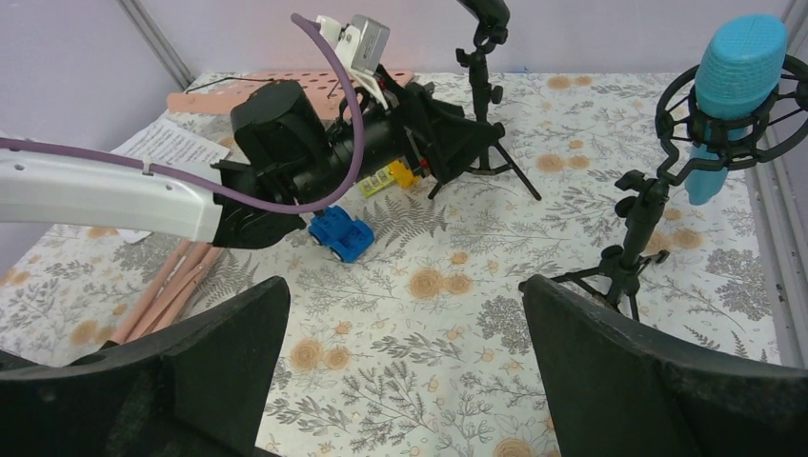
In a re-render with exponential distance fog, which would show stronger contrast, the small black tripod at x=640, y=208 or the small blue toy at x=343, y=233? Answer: the small black tripod
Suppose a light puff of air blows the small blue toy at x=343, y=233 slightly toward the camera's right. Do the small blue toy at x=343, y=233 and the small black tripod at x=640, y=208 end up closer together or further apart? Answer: closer together
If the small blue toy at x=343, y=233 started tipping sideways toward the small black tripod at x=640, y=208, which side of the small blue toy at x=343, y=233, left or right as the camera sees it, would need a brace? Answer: right
